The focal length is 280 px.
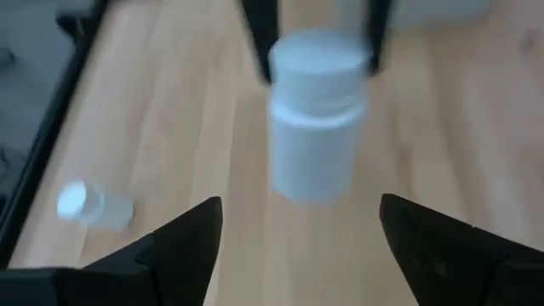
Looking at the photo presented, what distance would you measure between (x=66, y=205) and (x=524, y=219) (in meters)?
0.42

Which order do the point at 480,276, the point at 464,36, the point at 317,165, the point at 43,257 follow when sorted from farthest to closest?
1. the point at 43,257
2. the point at 464,36
3. the point at 317,165
4. the point at 480,276

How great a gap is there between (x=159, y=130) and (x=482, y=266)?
37.5 cm

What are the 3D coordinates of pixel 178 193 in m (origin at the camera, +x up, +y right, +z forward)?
(-0.044, -0.113, 0.326)

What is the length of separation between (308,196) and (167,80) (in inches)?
13.95

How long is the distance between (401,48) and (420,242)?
305 mm

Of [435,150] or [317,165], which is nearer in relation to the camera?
[317,165]

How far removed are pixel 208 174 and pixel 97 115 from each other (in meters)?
0.23

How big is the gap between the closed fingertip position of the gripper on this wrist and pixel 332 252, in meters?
0.17

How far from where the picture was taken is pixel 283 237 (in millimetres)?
276

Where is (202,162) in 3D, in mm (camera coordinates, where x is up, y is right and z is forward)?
(-8, -87, 334)

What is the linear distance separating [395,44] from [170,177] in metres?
0.32

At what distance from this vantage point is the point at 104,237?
0.33 metres

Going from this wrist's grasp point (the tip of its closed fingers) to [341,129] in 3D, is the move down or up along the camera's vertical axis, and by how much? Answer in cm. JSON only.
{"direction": "up", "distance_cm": 2.8}

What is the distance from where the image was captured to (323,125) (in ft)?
0.31

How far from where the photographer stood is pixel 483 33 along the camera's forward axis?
0.30 meters

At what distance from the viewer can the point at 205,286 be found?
87 mm

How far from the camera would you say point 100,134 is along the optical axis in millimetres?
396

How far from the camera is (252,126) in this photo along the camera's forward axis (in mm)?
335

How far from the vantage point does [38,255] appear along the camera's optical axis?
0.34 meters

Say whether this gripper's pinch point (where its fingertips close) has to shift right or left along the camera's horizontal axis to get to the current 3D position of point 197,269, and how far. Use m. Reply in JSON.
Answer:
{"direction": "left", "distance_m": 0.033}

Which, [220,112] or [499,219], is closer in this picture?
[499,219]

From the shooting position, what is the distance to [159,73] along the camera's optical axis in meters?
0.41

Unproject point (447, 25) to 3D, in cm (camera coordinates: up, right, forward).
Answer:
(15.3, 20.2, 31.9)

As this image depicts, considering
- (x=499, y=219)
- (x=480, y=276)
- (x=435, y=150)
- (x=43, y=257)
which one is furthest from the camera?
(x=43, y=257)

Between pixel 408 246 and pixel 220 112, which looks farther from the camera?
pixel 220 112

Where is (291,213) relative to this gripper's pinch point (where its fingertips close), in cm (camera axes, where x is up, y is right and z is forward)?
(-4.0, 0.7, 17.3)
